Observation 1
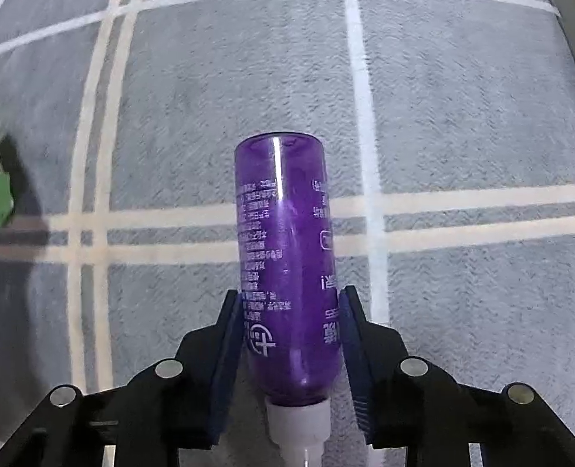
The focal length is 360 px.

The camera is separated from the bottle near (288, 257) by 11.1 cm.
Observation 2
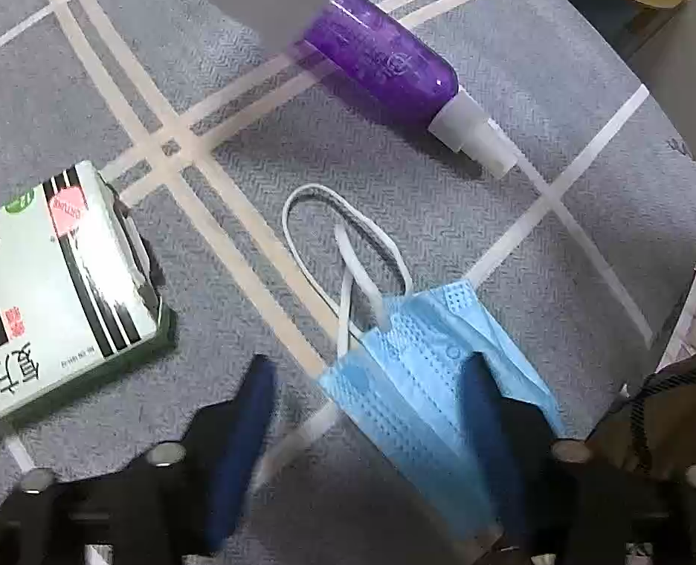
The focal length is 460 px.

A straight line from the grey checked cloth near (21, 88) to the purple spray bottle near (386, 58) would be 17.1 cm long.
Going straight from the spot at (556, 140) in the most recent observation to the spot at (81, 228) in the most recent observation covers 21.3 cm.
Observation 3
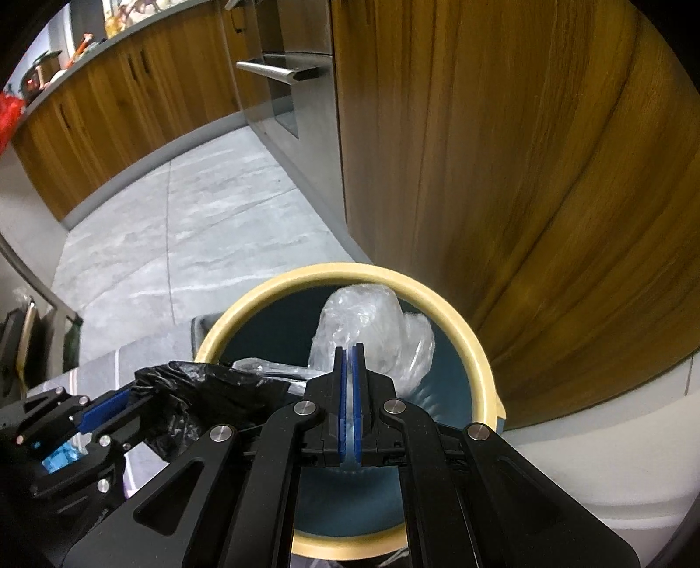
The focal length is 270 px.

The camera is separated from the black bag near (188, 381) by 11.9 cm.
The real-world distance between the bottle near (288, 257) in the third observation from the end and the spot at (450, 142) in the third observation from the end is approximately 8.7 cm.
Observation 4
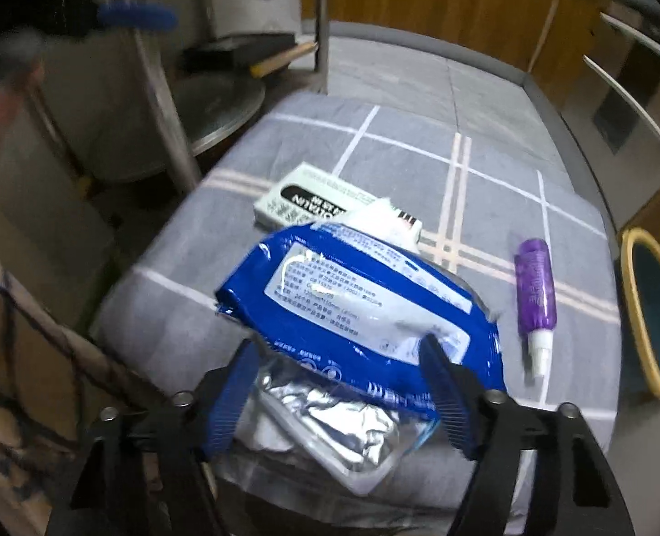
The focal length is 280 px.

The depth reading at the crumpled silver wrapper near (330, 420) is 12.4 cm.
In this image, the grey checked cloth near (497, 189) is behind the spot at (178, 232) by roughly 4.0 cm.
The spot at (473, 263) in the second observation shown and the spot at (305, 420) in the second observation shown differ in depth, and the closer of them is the spot at (305, 420) in the second observation shown.
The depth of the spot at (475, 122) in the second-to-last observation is 15.0 cm.
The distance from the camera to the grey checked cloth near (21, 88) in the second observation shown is 16.1 cm.
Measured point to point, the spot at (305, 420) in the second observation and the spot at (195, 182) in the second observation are 9.9 cm apart.
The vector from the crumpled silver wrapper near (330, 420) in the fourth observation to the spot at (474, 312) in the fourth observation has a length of 11.3 cm.
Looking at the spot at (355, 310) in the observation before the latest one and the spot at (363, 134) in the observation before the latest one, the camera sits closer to the spot at (355, 310) in the observation before the latest one.
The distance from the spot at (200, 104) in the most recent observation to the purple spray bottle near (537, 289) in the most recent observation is 48.1 cm.
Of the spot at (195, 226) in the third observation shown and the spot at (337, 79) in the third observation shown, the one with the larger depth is the spot at (195, 226) in the third observation shown.
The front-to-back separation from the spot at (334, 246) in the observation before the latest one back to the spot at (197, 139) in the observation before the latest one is 40.1 cm.
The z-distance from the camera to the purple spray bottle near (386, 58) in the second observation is 16.6 cm.
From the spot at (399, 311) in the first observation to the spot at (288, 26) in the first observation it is 13.5 cm.
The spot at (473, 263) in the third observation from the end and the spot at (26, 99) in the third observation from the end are 21.6 cm apart.
